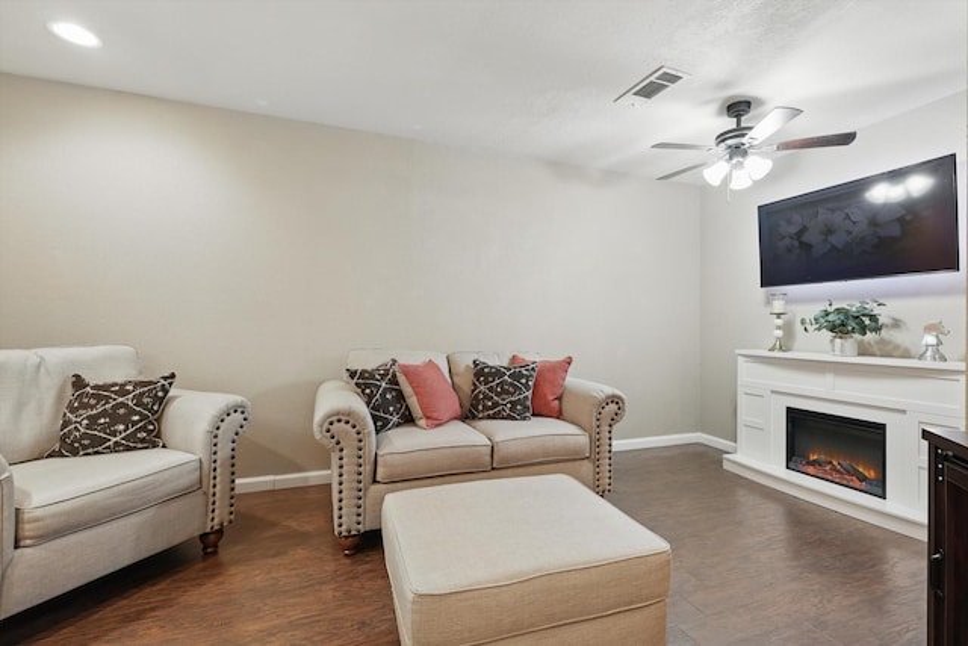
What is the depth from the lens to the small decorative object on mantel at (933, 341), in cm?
254.5
